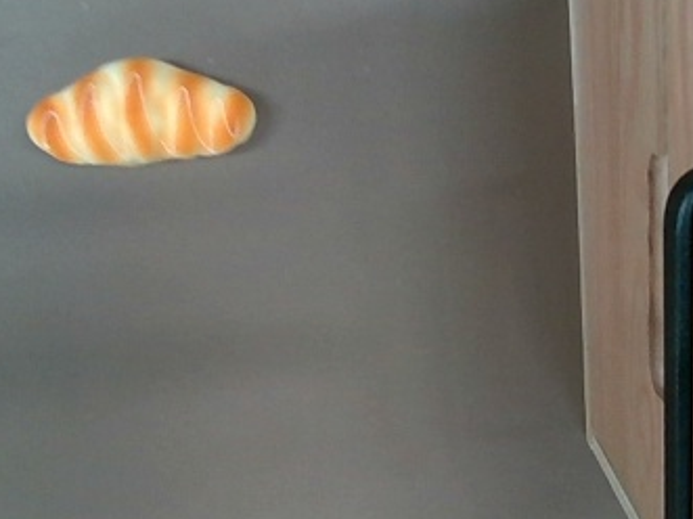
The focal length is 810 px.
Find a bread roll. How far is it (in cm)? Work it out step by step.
Location: (139, 114)
Endpoints: (25, 125), (250, 97)
Size in pixels = √((250 - 25)² + (125 - 97)²) = 227 px
Physical size ≈ 13.6 cm
Distance from the camera = focal length × physical size / size in pixels = 810 × 13.6 / 227 = 48.5 cm
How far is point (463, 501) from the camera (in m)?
0.601
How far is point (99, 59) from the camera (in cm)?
50.4
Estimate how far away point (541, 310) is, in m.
0.557
